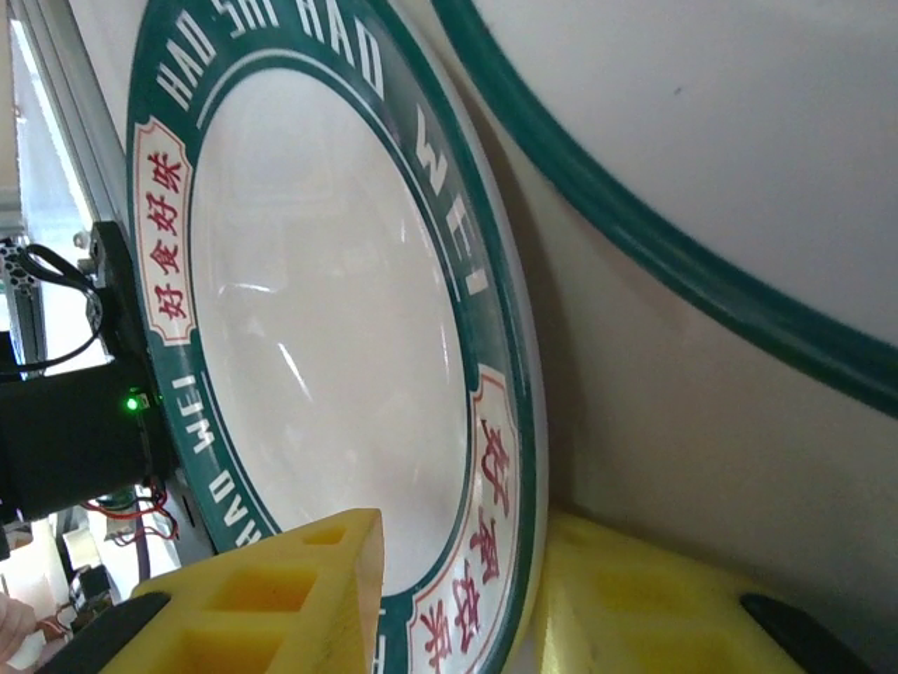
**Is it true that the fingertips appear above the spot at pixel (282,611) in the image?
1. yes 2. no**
1

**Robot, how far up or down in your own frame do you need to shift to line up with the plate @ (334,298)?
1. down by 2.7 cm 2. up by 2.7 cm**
2

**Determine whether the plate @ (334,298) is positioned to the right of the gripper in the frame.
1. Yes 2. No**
2

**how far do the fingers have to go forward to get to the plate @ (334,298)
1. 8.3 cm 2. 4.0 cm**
2

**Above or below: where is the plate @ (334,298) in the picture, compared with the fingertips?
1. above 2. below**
1

